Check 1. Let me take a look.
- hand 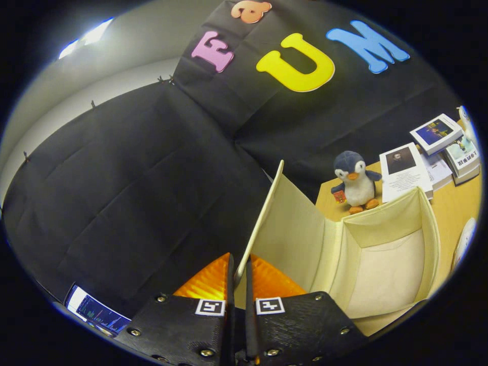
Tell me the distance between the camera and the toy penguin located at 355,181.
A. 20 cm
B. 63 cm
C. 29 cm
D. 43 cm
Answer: D
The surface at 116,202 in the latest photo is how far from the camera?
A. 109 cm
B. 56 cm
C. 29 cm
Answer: B
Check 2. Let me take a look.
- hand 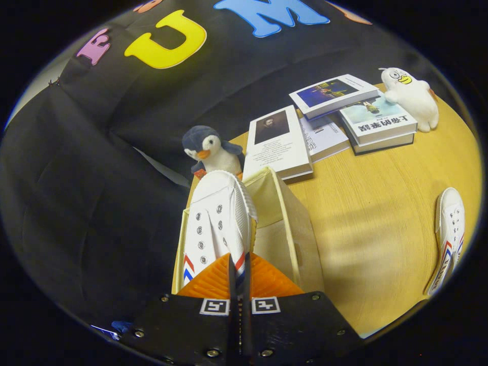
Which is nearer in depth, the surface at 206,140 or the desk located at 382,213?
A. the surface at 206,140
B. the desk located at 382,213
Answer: B
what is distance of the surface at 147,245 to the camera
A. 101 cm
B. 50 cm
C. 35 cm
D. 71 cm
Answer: D
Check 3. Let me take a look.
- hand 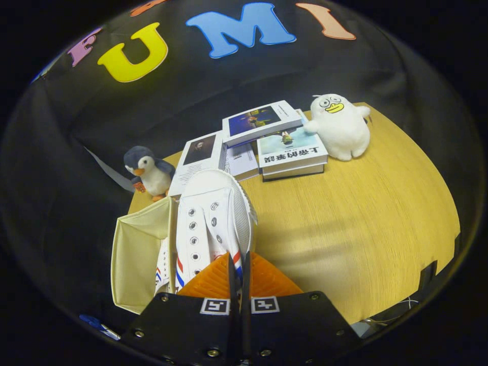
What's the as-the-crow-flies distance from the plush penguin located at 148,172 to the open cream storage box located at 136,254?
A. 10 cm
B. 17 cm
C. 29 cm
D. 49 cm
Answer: C
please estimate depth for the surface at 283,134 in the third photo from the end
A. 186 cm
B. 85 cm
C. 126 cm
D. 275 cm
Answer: B
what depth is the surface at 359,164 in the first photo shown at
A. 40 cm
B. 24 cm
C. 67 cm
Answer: A
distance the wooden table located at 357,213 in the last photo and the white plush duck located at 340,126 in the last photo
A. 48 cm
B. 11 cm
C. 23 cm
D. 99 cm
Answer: C
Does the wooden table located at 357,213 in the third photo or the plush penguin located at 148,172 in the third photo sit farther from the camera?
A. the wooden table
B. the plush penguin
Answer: B
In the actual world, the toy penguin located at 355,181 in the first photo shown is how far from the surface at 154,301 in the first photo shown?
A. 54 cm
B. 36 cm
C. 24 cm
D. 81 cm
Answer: A
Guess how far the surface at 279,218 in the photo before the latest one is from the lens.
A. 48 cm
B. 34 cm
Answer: B
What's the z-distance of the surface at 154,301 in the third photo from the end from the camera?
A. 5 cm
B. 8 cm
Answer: A
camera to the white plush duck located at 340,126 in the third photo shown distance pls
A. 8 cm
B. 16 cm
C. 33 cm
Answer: C
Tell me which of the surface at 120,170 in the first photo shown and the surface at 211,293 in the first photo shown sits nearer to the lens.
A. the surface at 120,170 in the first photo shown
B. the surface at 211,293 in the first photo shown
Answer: B
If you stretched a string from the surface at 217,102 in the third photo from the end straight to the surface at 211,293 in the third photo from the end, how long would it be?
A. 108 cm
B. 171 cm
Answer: A
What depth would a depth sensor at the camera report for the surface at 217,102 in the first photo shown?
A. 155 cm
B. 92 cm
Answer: B
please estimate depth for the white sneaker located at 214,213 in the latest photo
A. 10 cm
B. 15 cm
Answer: B
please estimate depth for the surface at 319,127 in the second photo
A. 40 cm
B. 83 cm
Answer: A
